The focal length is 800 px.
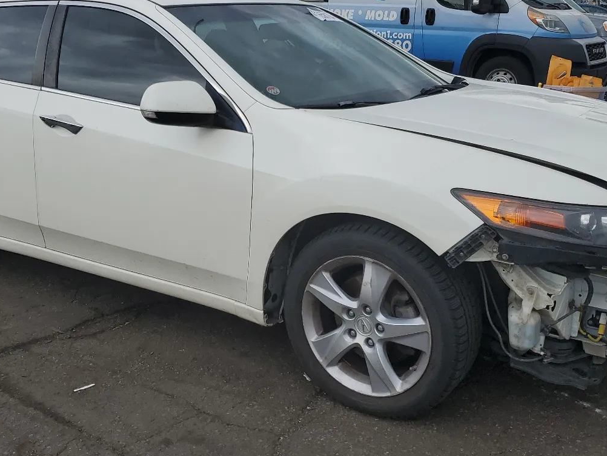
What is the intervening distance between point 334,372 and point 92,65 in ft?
6.24

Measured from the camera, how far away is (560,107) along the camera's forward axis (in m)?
3.72

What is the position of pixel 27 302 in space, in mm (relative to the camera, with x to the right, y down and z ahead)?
(-1552, 419, 4495)

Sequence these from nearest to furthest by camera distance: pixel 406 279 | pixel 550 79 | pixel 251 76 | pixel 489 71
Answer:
pixel 406 279
pixel 251 76
pixel 550 79
pixel 489 71

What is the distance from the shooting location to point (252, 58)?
3.62m

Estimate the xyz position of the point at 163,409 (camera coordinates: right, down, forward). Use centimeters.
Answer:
(-58, 75, 333)

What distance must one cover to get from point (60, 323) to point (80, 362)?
1.70 ft

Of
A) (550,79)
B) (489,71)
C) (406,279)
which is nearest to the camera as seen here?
(406,279)

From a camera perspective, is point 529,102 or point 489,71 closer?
point 529,102

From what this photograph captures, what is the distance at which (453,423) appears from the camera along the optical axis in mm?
3180

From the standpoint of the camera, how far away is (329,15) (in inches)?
177

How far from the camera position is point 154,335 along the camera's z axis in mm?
4056

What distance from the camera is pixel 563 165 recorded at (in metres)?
2.86

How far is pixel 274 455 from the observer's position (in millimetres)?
2992

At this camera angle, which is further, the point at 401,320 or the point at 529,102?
the point at 529,102

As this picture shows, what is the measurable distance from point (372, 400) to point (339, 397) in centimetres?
16

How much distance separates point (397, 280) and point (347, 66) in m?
1.34

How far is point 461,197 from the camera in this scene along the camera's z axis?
2.82 meters

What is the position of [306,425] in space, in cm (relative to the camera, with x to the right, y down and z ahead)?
(1, 78, 319)

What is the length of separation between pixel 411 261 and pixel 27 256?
282 centimetres

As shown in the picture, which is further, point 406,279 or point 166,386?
point 166,386

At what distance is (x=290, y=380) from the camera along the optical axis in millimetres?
3561

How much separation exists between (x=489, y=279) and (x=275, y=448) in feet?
3.35
